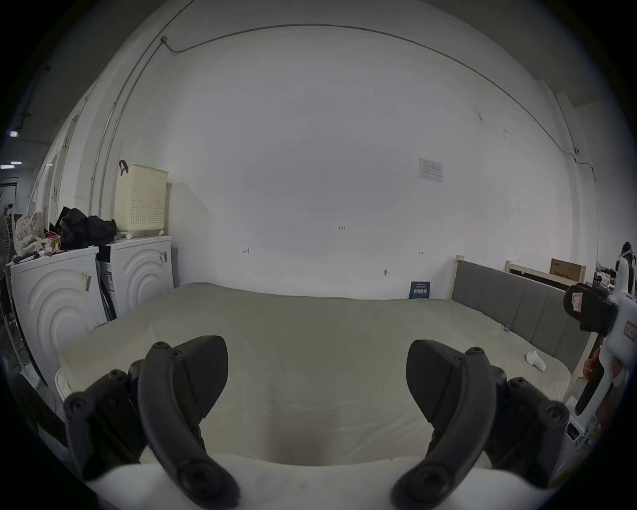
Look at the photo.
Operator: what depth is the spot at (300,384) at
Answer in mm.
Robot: 460 millimeters
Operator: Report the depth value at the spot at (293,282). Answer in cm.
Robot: 127.5 centimeters
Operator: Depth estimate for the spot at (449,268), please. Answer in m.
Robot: 1.282 meters
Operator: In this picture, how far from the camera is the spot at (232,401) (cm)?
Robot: 35.8 centimeters
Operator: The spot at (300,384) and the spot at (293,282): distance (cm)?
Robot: 84.7 centimeters
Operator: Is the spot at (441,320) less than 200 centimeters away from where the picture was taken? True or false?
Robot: true
